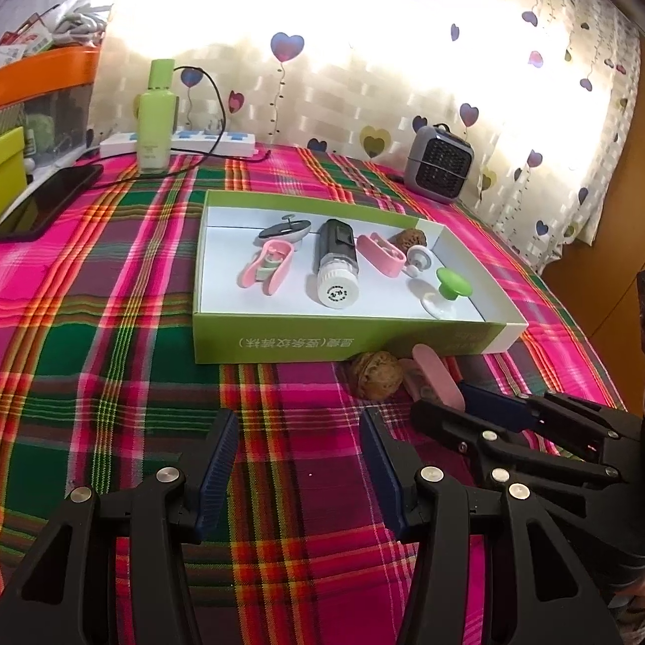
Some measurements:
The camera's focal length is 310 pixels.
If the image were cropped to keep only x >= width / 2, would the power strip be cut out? yes
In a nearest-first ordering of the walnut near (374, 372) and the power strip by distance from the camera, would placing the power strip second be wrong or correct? correct
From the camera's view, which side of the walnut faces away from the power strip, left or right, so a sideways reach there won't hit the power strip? right
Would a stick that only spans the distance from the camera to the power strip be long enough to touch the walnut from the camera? yes
